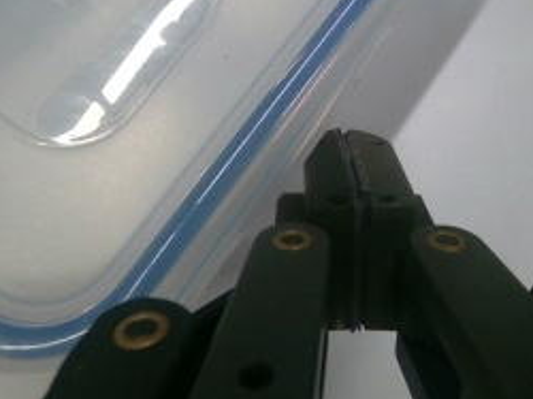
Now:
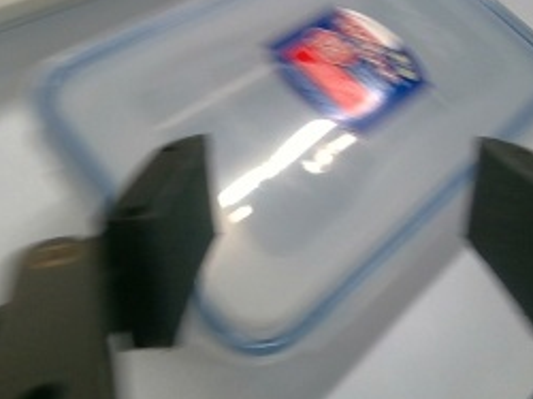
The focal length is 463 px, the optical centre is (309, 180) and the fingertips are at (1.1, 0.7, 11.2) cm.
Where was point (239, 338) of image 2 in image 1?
out of view
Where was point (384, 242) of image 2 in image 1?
[284, 69]
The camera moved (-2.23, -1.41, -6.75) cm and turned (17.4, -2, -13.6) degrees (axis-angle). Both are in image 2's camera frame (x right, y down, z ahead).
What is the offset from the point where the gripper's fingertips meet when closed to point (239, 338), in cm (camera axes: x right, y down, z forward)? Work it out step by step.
Match in image 1: out of view, so can't triangulate
Depth by eye ≈ 12.0 cm
Right of the camera = (x − centre x) × depth ÷ focal length = (239 − 309) × 12.0 ÷ 463 = -1.8 cm
Down from the camera = (y − centre y) × depth ÷ focal length = (338 − 180) × 12.0 ÷ 463 = 4.1 cm
Offset = (right, down, depth) − fingertips = (-1.8, 4.1, 12.0) − (1.1, 0.7, 11.2) = (-2.9, 3.4, 0.8) cm
Would the fingertips close on that exact spot? no
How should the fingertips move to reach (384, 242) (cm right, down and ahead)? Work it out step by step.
Match in image 1: (284, 69)
Lens distortion: small
Corrected for the turn = (284, 69) rotated by (-17.4, 2, 13.6) degrees = (310, 210)
Shift in x = 310 − 384 = -74 px
Pixels from centre = 310 − 309 = 1 px
Depth = (focal length × move right − pixels from centre × move ahead) ÷ shift = (463 × (-2.23) − 1 × (-6.75)) ÷ (-74) = (-1032.49 − (-6.75)) ÷ (-74) = -1025.74 ÷ (-74) = 13.9 cm
Right of the camera = (x − centre x) × depth ÷ focal length = (384 − 309) × 13.9 ÷ 463 = 2.3 cm
Down from the camera = (y − centre y) × depth ÷ focal length = (242 − 180) × 13.9 ÷ 463 = 1.9 cm
Offset = (right, down, depth) − fingertips = (2.3, 1.9, 13.9) − (1.1, 0.7, 11.2) = (1.2, 1.2, 2.7) cm
Would the fingertips close on that exact spot? no
